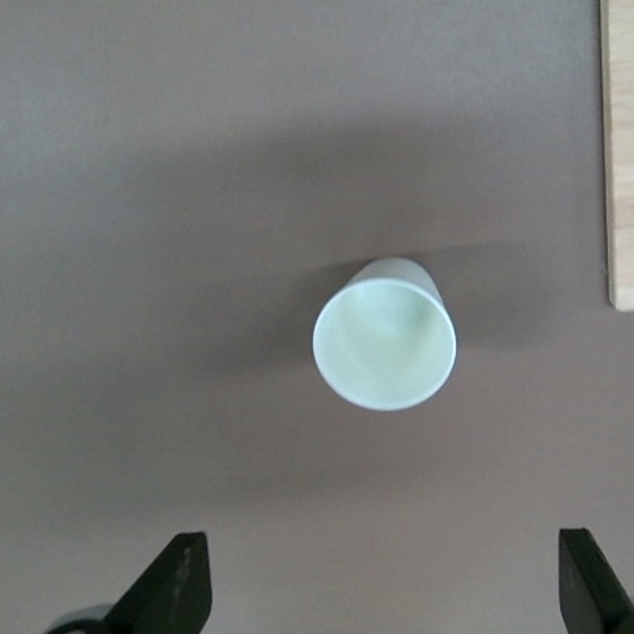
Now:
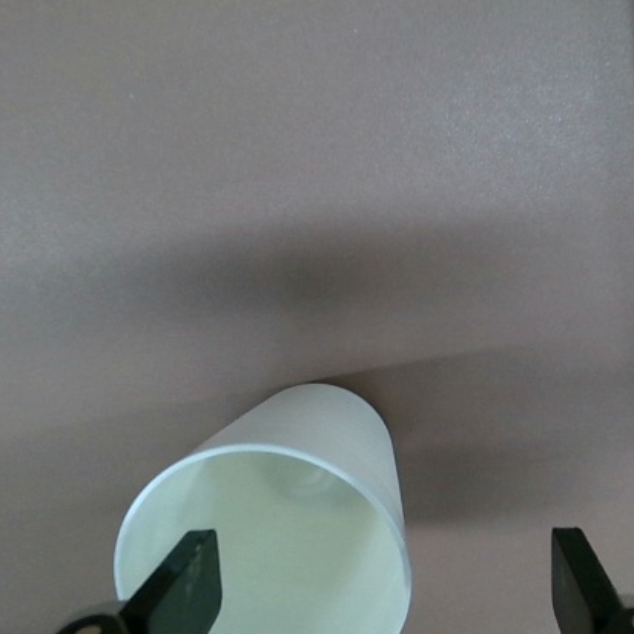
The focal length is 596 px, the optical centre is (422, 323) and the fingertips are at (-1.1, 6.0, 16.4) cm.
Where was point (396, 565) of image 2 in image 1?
[450, 335]
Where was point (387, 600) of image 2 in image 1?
[442, 359]
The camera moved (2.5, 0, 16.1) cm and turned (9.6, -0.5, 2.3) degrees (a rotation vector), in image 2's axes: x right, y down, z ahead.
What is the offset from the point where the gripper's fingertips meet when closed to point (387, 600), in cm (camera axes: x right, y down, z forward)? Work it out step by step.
In image 1: (442, 359)
Lens distortion: small
Without the rotation = (442, 359) rotated by (-9.6, 0.5, -2.3) degrees = (451, 460)
Disparity in y = 460 - 600 = -140 px
Pixels from centre = 460 - 323 = 137 px
Depth = (focal length * move down - pixels from centre * move ahead) / disparity = (596 * 0 - 137 * 16.1) / (-140) = (0 - 2205.7) / (-140) = -2205.7 / (-140) = 15.8 cm
Right of the camera = (x - centre x) * depth / focal length = (387 - 422) * 15.8 / 596 = -0.9 cm
Down from the camera = (y - centre y) * depth / focal length = (600 - 323) * 15.8 / 596 = 7.3 cm
Offset = (right, down, depth) - fingertips = (-0.9, 7.3, 15.8) - (-1.1, 6.0, 16.4) = (0.2, 1.3, -0.6) cm
Between the fingers? maybe
